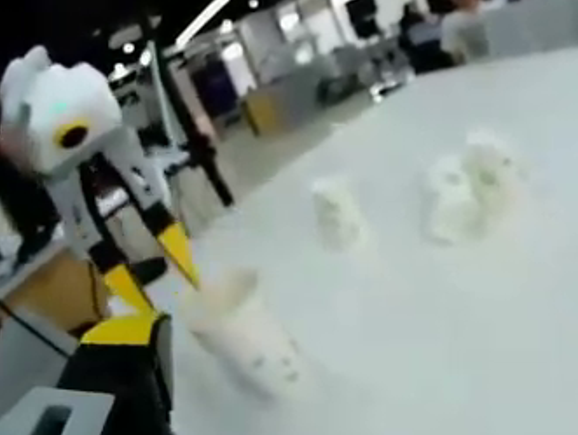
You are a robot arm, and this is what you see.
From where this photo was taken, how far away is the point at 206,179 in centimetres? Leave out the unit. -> 93.9
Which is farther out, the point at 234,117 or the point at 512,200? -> point at 234,117
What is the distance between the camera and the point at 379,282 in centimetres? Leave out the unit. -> 36.7
